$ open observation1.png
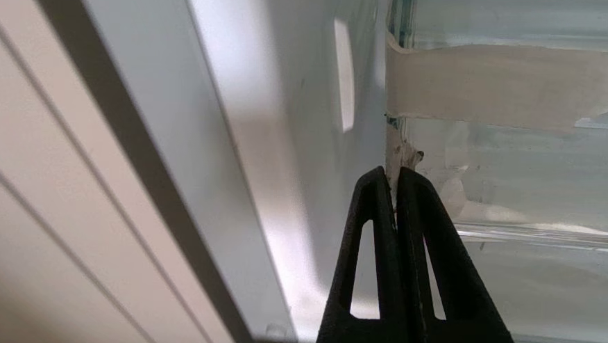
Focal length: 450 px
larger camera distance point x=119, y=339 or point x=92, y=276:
point x=119, y=339
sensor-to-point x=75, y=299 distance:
317 millimeters
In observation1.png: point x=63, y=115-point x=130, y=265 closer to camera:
point x=63, y=115
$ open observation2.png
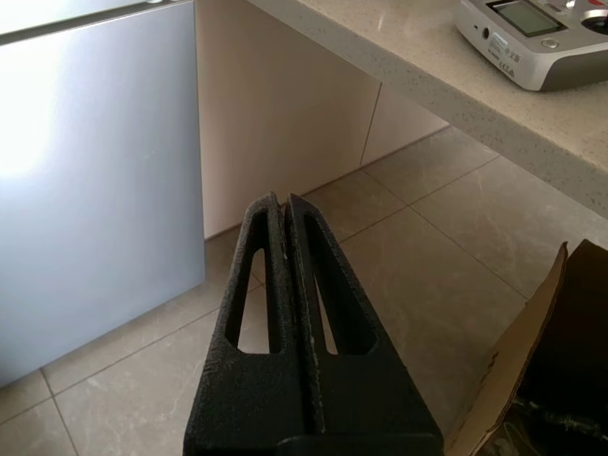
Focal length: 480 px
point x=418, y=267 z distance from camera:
1413 millimeters
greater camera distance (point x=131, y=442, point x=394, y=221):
point x=394, y=221
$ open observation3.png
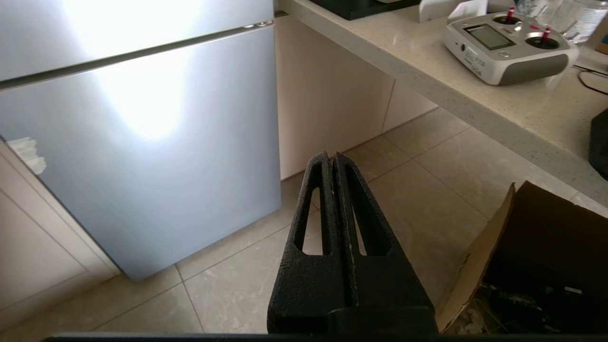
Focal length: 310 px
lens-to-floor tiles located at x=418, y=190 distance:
1394 millimeters
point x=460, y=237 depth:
1224 millimeters
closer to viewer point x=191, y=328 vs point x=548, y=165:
point x=548, y=165
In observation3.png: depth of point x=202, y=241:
1117 millimeters
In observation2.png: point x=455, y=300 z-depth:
1348 millimeters
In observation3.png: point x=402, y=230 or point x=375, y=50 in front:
point x=375, y=50
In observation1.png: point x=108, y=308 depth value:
318 millimeters
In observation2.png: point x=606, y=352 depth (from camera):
1111 millimeters
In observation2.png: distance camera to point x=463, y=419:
1058 millimeters
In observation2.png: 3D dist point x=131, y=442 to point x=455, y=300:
889 millimeters
